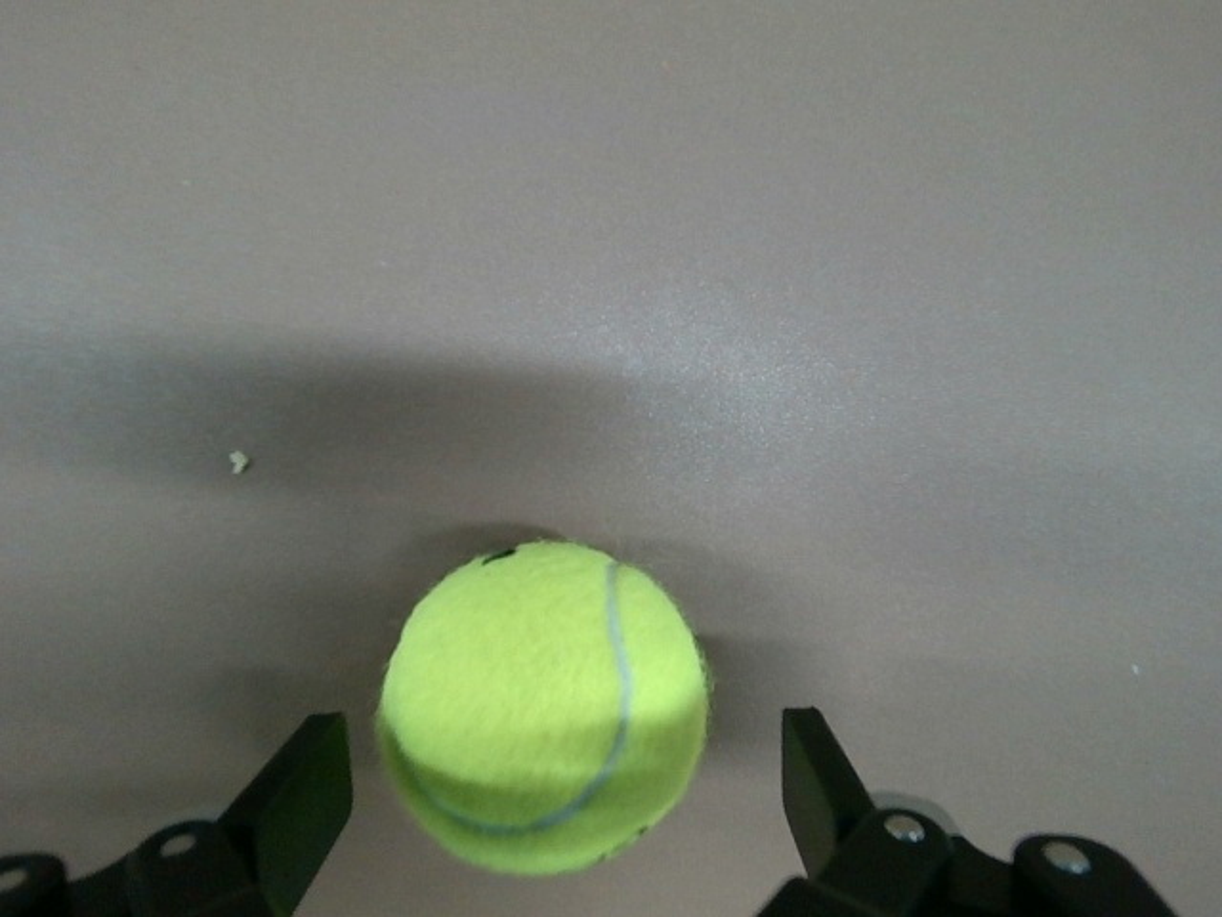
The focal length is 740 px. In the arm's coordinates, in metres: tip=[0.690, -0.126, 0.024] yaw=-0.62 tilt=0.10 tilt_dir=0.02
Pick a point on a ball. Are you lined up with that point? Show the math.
Ball: pixel (545, 705)
Where the gripper would land: (566, 730)
Offset right in the picture: about -0.004 m
Offset up in the picture: about 0.019 m
Picture right, in the arm's axes = (cos(yaw), sin(yaw)) = (cos(-0.62), sin(-0.62)) = (0.814, -0.581)
Picture up, in the arm's axes = (-sin(yaw), cos(yaw)) = (0.581, 0.814)
Move = offset right * picture right + offset up * picture up = -0.004 * (0.814, -0.581) + 0.019 * (0.581, 0.814) = (0.008, 0.018) m
Goal = tip + move = (0.690, -0.126) + (0.008, 0.018) = (0.698, -0.108) m
Length of the move = sqrt(0.008^2 + 0.018^2) = 0.01970 m
Lined up (within 0.02 m)? 0.01970 < 0.02, so yes
